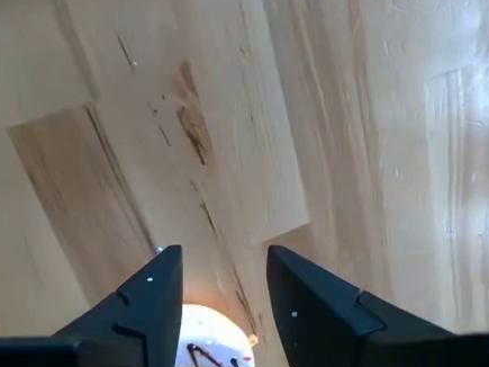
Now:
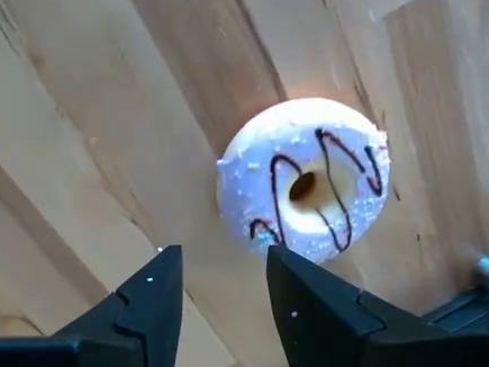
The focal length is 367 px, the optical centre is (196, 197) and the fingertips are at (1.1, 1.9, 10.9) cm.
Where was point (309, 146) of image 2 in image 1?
[184, 354]
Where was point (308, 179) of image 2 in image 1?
out of view
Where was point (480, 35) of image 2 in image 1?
[338, 260]
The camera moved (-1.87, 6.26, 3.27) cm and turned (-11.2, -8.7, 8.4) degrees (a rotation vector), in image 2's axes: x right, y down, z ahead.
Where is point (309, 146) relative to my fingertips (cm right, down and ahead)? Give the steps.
In image 1: (184, 354)
Lens distortion: small
With the camera's turn undone = (184, 354) rotated by (11.2, 8.7, -8.4) degrees = (256, 272)
Disparity in y = 272 − 146 = 126 px
Pixels from centre = 272 − 197 = 75 px
Depth = (focal length × move down − pixels from centre × move ahead) ÷ disparity = (367 × 6.26 − 75 × 3.27) ÷ 126 = (2297.42 − 245.25) ÷ 126 = 2052.17 ÷ 126 = 16.3 cm
Right of the camera = (x − centre x) × depth ÷ focal length = (309 − 196) × 16.3 ÷ 367 = 5.0 cm
Down from the camera = (y − centre y) × depth ÷ focal length = (146 − 197) × 16.3 ÷ 367 = -2.3 cm
Offset = (right, down, depth) − fingertips = (5.0, -2.3, 16.3) − (1.1, 1.9, 10.9) = (3.9, -4.2, 5.4) cm
Would the fingertips close on that exact spot? no
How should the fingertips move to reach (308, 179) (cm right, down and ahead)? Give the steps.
In image 1: out of view, so can't triangulate
Depth by eye ≈ 17.2 cm
Right of the camera = (x − centre x) × depth ÷ focal length = (308 − 196) × 17.2 ÷ 367 = 5.2 cm
Down from the camera = (y − centre y) × depth ÷ focal length = (179 − 197) × 17.2 ÷ 367 = -0.8 cm
Offset = (right, down, depth) − fingertips = (5.2, -0.8, 17.2) − (1.1, 1.9, 10.9) = (4.1, -2.7, 6.3) cm
Would the fingertips close on that exact spot? no
